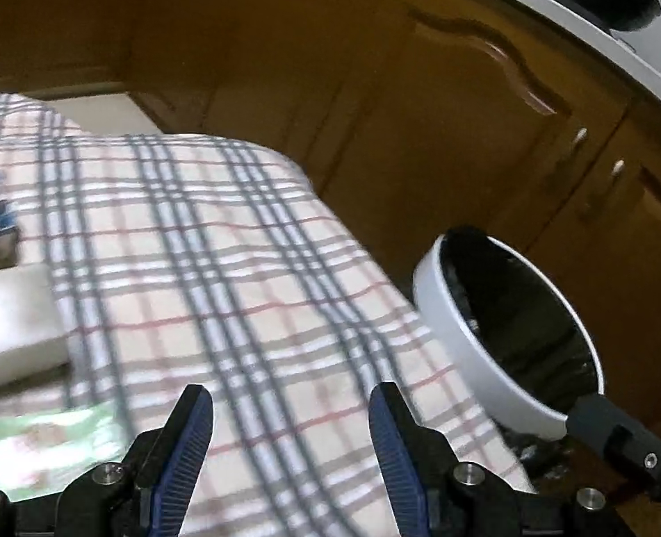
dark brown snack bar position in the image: Not found.
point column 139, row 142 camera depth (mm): 326
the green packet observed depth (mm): 103
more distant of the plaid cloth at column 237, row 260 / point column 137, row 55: point column 137, row 55
